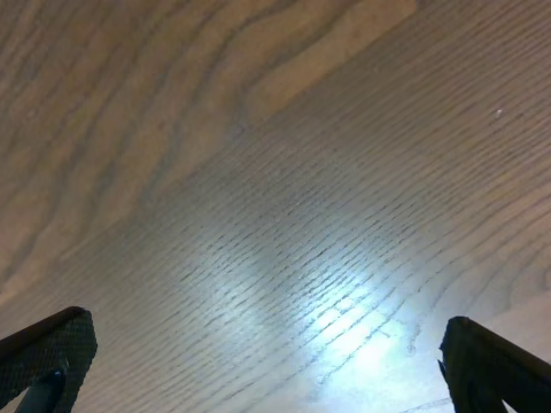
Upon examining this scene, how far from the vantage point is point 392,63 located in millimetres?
186

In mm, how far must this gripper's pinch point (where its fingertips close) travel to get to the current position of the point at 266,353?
166

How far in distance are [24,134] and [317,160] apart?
165mm

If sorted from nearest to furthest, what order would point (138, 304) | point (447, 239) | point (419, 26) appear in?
point (419, 26), point (447, 239), point (138, 304)

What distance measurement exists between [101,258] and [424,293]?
0.656 ft

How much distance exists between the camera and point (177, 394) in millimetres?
263

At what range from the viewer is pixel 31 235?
226 mm

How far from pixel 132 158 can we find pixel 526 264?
23.5cm

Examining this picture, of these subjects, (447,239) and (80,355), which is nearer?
(80,355)

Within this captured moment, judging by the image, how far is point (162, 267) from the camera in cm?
23.0

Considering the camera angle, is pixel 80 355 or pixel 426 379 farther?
pixel 426 379

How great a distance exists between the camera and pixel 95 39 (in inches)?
7.36

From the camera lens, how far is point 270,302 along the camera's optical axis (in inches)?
9.25

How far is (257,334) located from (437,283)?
4.60 inches

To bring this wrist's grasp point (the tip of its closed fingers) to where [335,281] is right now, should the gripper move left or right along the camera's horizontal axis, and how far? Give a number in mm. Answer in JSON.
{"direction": "right", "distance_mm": 39}

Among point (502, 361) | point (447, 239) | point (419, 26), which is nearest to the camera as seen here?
point (502, 361)

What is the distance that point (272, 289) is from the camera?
0.760ft

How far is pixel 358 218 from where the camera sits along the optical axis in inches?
8.43

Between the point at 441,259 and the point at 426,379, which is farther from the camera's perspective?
the point at 426,379

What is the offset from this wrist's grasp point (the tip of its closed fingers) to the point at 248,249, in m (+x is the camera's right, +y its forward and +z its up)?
(-0.013, 0.128, 0.009)

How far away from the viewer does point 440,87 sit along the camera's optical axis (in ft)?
0.620

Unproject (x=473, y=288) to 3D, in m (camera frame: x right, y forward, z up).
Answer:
(0.119, 0.227, -0.049)

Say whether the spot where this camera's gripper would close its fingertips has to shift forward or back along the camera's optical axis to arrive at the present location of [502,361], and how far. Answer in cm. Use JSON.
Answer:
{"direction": "back", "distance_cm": 2.0}

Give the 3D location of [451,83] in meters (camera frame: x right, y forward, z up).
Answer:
(0.088, 0.188, 0.062)

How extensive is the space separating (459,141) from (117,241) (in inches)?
7.99

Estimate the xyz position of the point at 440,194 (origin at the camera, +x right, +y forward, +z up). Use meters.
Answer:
(0.091, 0.208, 0.007)

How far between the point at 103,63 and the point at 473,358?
0.666 feet
